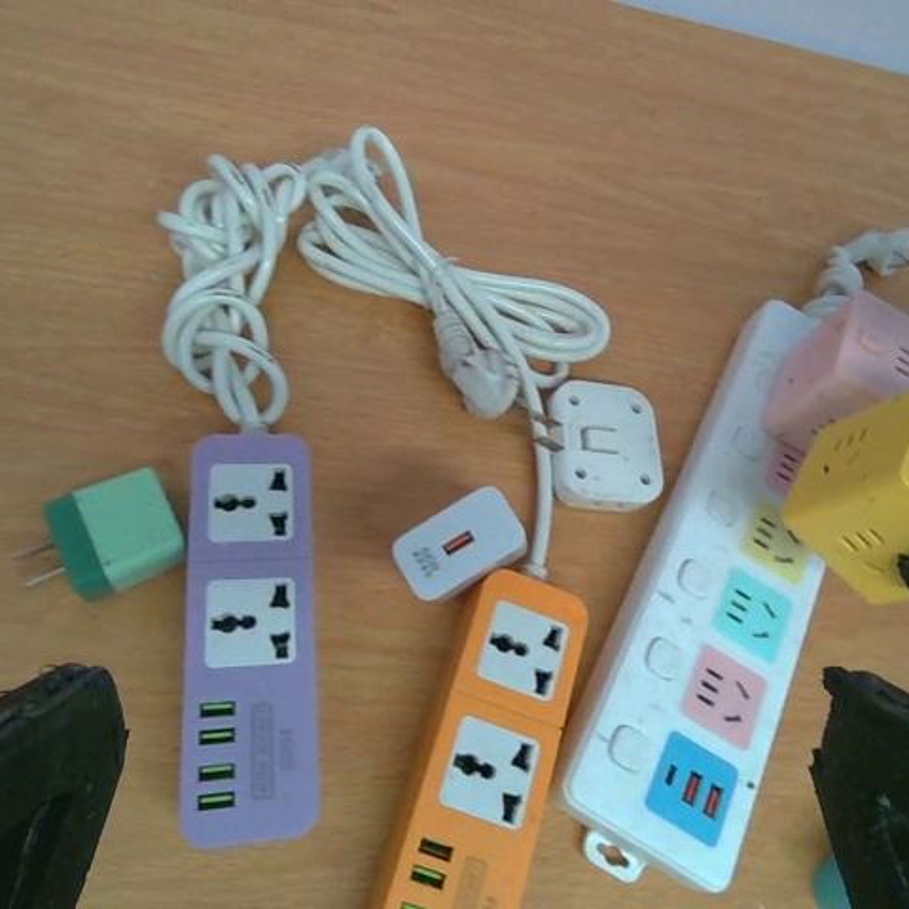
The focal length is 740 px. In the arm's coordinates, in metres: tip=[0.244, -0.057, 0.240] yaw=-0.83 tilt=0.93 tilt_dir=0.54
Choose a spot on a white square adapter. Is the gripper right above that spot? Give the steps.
White square adapter: at (472, 538)
Going straight down, the gripper lands at: (320, 773)
Error right in the image: about 0.049 m
Error up in the image: about 0.086 m
Image right, in the arm's axes = (cos(yaw), sin(yaw)) = (cos(-0.83), sin(-0.83)) = (0.675, -0.738)
Image up, in the arm's axes = (-sin(yaw), cos(yaw)) = (0.738, 0.675)
Move = error right * image right + error up * image up = 0.049 * (0.675, -0.738) + 0.086 * (0.738, 0.675) = (0.097, 0.022) m
Goal = tip + move = (0.244, -0.057) + (0.097, 0.022) = (0.341, -0.035) m
Length of the move = sqrt(0.097^2 + 0.022^2) = 0.099 m
Lined up (within 0.02 m)? 0.099 >= 0.02, so no
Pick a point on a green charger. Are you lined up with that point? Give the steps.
Green charger: at (114, 531)
Going straight down, the gripper lands at: (320, 773)
Error right in the image: about -0.091 m
Error up in the image: about 0.086 m
Image right, in the arm's axes = (cos(yaw), sin(yaw)) = (cos(-0.83), sin(-0.83)) = (0.675, -0.738)
Image up, in the arm's axes = (-sin(yaw), cos(yaw)) = (0.738, 0.675)
Move = error right * image right + error up * image up = -0.091 * (0.675, -0.738) + 0.086 * (0.738, 0.675) = (0.002, 0.125) m
Goal = tip + move = (0.244, -0.057) + (0.002, 0.125) = (0.246, 0.068) m
Length of the move = sqrt(0.002^2 + 0.125^2) = 0.125 m
Lined up (within 0.02 m)? 0.125 >= 0.02, so no
